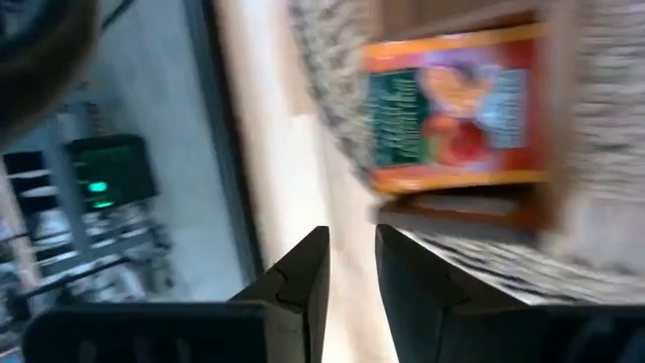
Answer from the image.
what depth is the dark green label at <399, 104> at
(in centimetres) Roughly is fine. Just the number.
15

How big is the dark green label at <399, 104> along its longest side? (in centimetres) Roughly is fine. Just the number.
4

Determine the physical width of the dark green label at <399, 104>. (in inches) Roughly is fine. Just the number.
1

